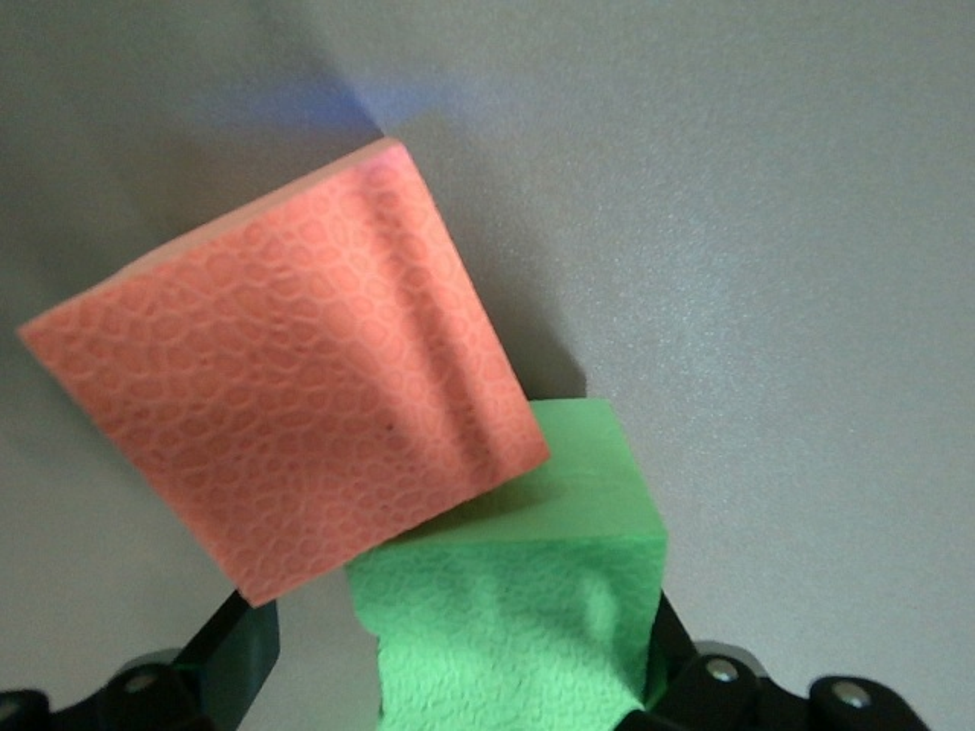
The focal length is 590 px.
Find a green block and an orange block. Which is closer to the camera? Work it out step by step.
Green block: at (509, 609), depth: about 11.3 cm
Orange block: at (296, 366), depth: about 9.2 cm
Compare the depths: 9.2 < 11.3
Closer to the camera: orange block
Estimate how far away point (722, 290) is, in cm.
16.1
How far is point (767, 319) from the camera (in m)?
0.17
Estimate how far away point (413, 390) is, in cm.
9.6
